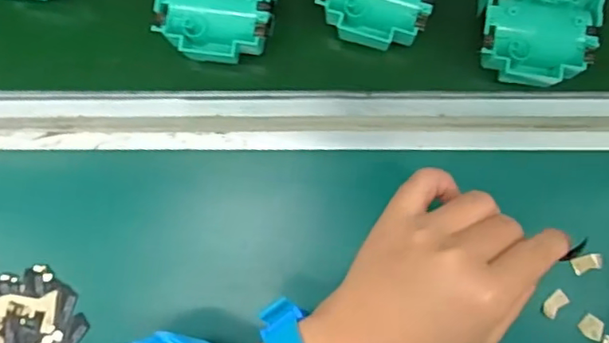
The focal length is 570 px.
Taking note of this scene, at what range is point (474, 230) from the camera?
282 mm

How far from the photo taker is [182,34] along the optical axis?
39.0 cm

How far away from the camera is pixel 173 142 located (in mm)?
408

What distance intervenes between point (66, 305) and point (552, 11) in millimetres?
381

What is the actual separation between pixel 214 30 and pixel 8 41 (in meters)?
0.19

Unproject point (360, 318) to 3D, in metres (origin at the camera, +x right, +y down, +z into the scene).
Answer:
(0.028, 0.074, 0.282)

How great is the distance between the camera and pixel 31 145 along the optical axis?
0.42 metres

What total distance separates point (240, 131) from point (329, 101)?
67 millimetres

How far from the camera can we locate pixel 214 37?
1.274 feet

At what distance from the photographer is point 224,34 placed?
1.267 ft

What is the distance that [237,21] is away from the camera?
38.3 cm

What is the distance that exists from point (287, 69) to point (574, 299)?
264 mm

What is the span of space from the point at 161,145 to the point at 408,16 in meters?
0.19

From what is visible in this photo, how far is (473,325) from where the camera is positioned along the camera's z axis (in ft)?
0.86

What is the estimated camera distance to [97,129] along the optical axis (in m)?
0.41

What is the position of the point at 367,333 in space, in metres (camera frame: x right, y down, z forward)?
(0.032, 0.080, 0.279)

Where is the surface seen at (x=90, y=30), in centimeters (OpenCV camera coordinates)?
(-16.7, -10.9, 46.5)

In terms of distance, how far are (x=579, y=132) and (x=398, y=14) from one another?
0.15 m
